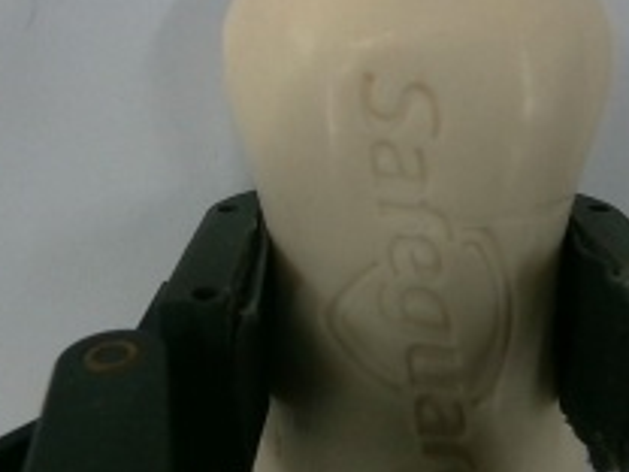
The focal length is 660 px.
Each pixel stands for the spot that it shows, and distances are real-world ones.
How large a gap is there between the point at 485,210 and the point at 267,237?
0.028m

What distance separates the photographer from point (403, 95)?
65 mm

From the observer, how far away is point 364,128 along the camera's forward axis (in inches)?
2.62

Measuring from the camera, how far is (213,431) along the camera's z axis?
0.072 m

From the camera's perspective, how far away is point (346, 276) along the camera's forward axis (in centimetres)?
7.2

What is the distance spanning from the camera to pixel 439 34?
0.065 metres

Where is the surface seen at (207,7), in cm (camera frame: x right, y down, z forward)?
(-1.6, -3.5, 10.0)

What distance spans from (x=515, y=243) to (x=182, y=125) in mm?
57

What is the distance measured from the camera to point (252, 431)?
75 mm

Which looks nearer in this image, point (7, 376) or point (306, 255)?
point (306, 255)

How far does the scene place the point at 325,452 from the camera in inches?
3.10

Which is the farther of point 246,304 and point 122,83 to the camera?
point 122,83

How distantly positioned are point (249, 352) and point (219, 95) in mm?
46

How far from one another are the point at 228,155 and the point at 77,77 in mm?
26

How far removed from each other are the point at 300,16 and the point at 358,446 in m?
0.048

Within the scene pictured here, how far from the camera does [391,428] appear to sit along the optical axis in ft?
0.245

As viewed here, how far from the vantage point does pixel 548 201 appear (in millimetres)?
72

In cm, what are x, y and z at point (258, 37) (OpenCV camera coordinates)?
(-0.6, -2.2, 7.1)

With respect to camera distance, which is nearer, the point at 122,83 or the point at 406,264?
the point at 406,264

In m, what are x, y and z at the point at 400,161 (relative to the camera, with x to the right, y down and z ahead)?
(0.009, -0.008, 0.067)
